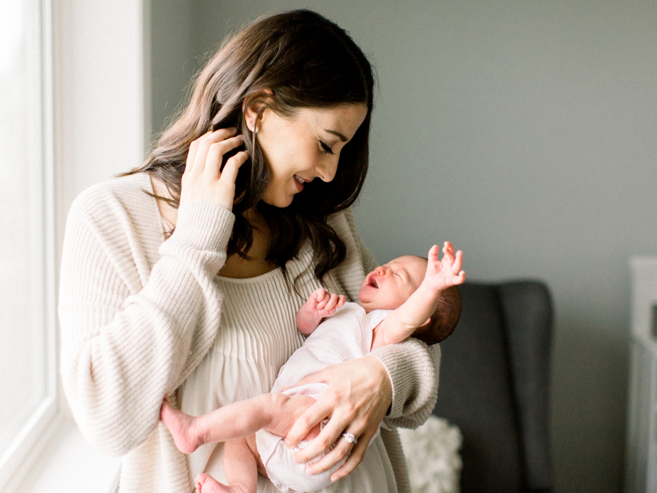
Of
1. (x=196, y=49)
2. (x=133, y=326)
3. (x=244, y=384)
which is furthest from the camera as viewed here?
(x=196, y=49)

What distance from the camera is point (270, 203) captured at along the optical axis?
1.12m

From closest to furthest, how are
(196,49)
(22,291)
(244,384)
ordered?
(244,384) → (22,291) → (196,49)

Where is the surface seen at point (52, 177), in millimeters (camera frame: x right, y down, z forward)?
(-698, -174, 1511)

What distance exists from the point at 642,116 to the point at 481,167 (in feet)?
2.34

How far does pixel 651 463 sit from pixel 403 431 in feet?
3.99

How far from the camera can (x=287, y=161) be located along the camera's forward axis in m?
1.05

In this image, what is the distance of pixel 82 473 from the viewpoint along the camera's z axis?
52.4 inches

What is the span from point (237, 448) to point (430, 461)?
3.80 feet

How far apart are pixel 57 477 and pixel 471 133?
1984 mm

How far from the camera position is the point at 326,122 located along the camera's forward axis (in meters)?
1.02

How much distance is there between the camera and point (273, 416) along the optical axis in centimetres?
91

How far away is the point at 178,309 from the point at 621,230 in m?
2.31

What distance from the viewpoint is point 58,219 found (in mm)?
1548

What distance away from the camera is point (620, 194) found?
102 inches

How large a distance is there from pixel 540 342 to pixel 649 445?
727 mm

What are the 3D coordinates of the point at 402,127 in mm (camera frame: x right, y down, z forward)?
(312, -501, 2536)

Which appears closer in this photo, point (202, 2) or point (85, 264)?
point (85, 264)

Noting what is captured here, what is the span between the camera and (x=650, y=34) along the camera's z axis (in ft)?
8.22

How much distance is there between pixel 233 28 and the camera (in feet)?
7.89

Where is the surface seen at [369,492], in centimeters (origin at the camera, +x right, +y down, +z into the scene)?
(7, 44, 108)

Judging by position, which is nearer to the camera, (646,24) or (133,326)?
(133,326)

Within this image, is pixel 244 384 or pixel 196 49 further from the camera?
pixel 196 49
